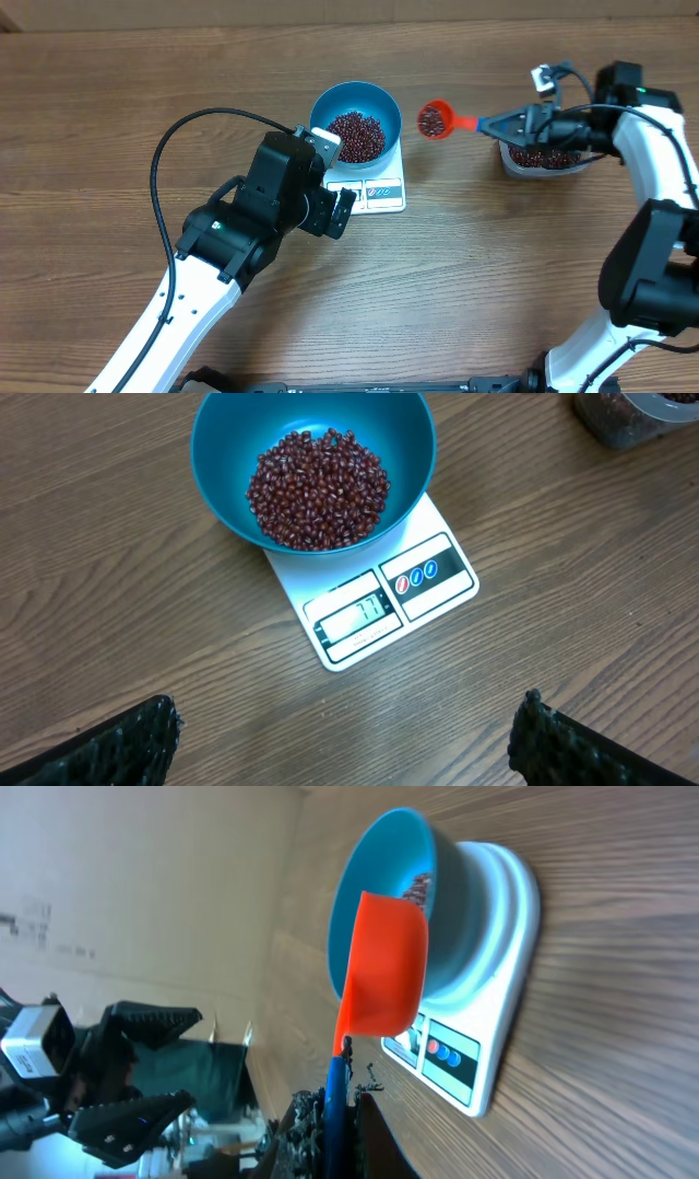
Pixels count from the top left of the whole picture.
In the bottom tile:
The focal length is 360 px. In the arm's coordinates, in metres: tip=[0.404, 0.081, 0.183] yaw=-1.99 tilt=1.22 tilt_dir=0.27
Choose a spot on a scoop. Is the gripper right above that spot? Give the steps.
Scoop: at (381, 965)
Spot straight below the gripper: (667, 1118)
Gap right in the picture ≈ -0.011 m
Gap up in the picture ≈ 0.051 m
Picture right, in the arm's axes = (cos(yaw), sin(yaw)) = (cos(-1.99), sin(-1.99)) = (-0.407, -0.913)
Picture up, in the arm's axes = (-sin(yaw), cos(yaw)) = (0.913, -0.407)
Move = gap right × picture right + gap up × picture up = -0.011 × (-0.407, -0.913) + 0.051 × (0.913, -0.407) = (0.051, -0.011) m
Goal = tip + move = (0.404, 0.081) + (0.051, -0.011) = (0.455, 0.070) m
Length of the move = √(0.051² + (-0.011)²) = 0.052 m
Lined up (within 0.02 m)? 0.052 ≥ 0.02, so no
